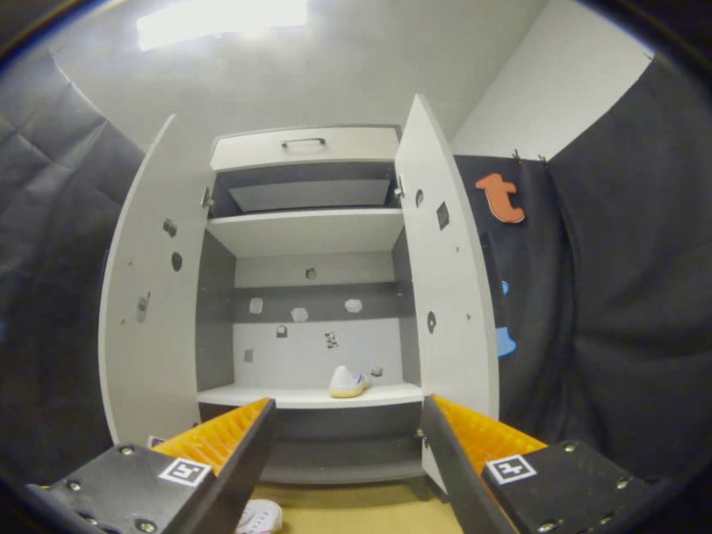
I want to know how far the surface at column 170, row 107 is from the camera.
143.2 centimeters

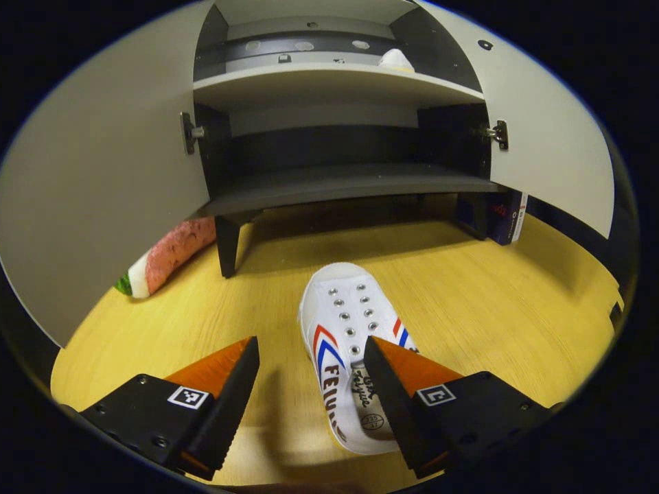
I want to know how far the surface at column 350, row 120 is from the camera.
42.7 centimeters

